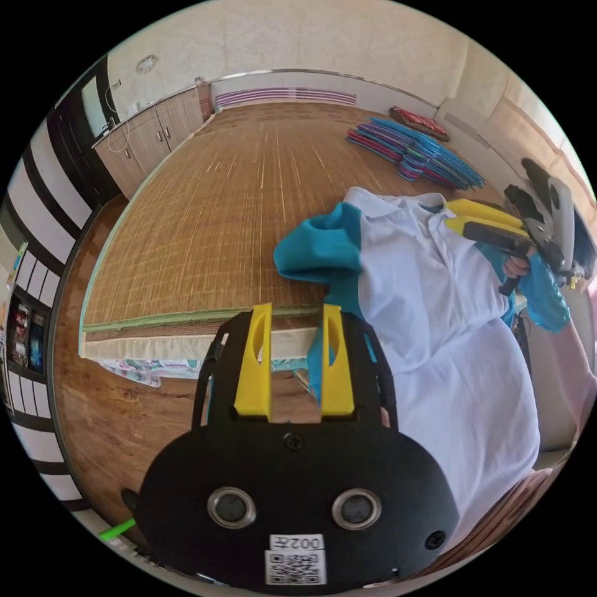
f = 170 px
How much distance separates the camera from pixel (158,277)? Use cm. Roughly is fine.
24 centimetres.
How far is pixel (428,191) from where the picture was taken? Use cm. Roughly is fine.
40 centimetres.
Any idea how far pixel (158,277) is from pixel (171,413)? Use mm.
800 millimetres.
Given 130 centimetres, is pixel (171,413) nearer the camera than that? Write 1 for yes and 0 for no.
1
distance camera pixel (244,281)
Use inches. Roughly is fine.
10 inches.
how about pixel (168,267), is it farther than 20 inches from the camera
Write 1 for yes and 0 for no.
0
